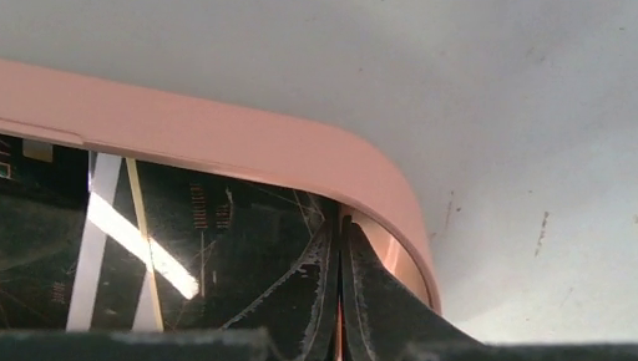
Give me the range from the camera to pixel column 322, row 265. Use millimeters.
107 millimeters
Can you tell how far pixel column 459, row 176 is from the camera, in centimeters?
15.2 centimeters
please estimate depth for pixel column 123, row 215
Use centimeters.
15.3 centimeters
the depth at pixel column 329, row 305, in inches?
3.5 inches
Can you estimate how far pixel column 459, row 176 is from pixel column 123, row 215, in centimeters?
9.5 centimeters
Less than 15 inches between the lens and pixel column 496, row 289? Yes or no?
yes
